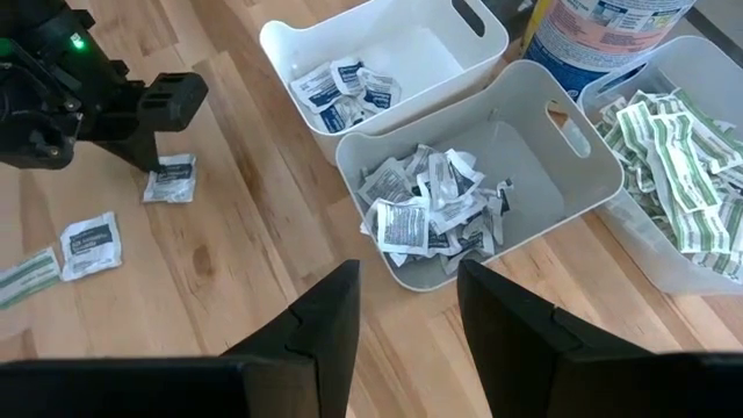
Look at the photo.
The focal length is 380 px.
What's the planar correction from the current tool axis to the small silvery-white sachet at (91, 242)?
Left 282 mm; down 97 mm
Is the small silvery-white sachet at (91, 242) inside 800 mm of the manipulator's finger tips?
Yes
